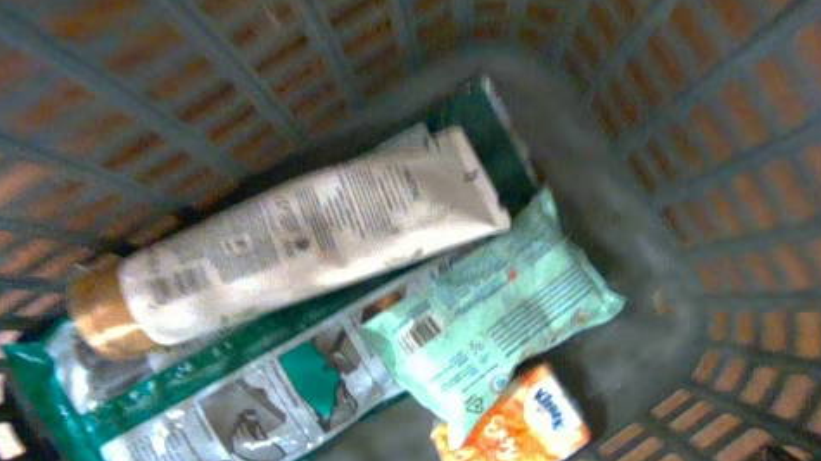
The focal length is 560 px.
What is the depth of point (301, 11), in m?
0.212
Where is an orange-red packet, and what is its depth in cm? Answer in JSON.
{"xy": [529, 432], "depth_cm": 30.6}
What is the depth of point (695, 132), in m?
0.245
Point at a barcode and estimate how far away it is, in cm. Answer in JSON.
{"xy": [422, 332], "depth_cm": 28.7}
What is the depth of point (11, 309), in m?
0.275
